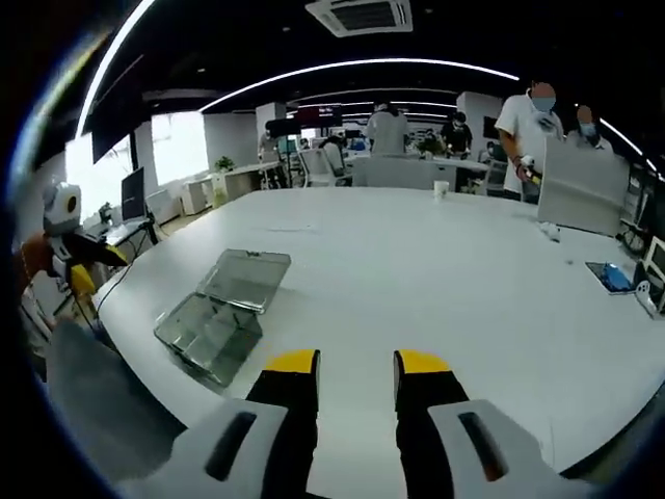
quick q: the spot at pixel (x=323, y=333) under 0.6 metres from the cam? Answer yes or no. Yes
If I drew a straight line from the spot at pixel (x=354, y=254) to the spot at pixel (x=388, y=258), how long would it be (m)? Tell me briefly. Estimated: 0.079 metres.
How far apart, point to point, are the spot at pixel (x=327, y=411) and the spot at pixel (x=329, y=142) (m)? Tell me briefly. Approximately 2.301 metres.
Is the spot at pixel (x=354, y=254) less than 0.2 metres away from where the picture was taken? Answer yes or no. No
